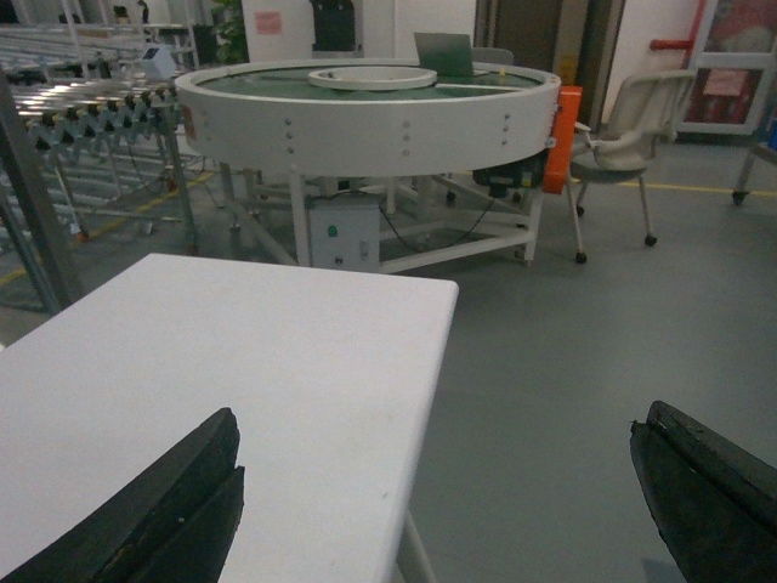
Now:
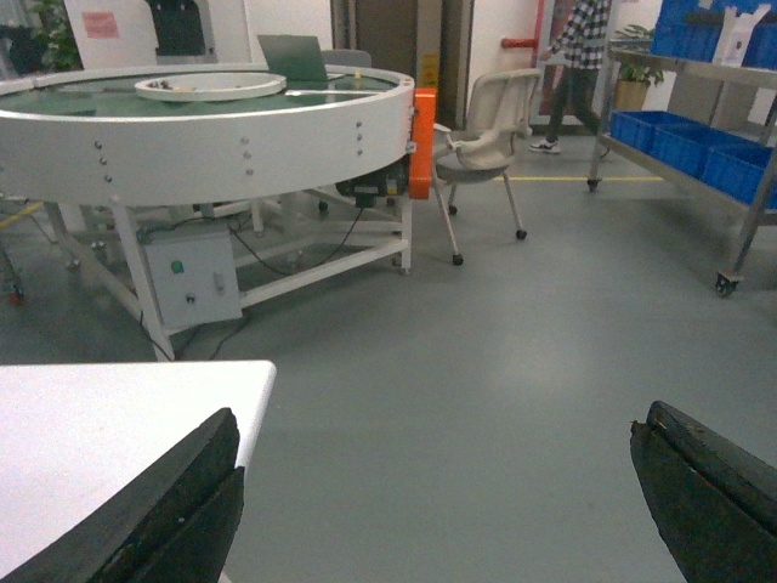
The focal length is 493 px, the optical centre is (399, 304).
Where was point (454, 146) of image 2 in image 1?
[593, 145]
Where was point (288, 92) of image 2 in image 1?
[438, 86]
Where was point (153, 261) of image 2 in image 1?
[314, 224]
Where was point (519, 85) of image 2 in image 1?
[669, 87]
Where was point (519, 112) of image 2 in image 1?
[665, 114]
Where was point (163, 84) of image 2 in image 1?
[329, 74]
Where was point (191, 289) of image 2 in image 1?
[340, 252]
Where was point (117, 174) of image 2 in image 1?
[298, 147]
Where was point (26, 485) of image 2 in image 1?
[297, 334]
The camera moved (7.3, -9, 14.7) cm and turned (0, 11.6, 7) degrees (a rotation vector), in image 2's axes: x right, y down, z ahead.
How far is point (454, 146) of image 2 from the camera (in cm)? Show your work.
Match in image 1: (593, 145)
Lens distortion: small
With the camera's turn undone = (593, 145) rotated by (0, -11.6, -7) degrees = (466, 138)
Parallax in x = 466 - 454 = 12 px
Pixels from centre = 466 - 399 = 67 px
Depth = (focal length · move right - pixels from centre · move ahead) / parallax = (493 · 7.3 - 67 · 14.7) / 12 = (3598.9 - 984.9) / 12 = 2614 / 12 = 217.8 cm
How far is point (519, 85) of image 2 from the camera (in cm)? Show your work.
Match in image 1: (669, 87)
Lens distortion: small
With the camera's turn undone = (669, 87) rotated by (0, -11.6, -7) degrees = (526, 81)
Parallax in x = 526 - 519 = 7 px, too small to triangulate
Estimated depth ≈ 214.0 cm
